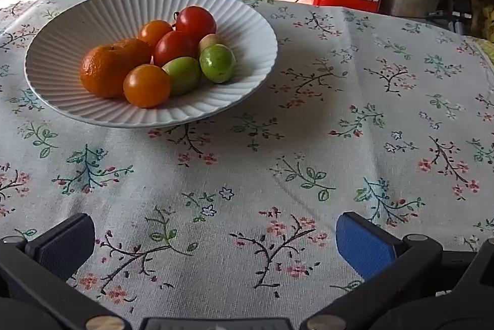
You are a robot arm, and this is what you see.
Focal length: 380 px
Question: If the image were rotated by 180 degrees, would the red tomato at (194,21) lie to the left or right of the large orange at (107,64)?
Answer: left

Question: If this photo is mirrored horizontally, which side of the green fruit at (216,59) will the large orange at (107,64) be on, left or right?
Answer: right

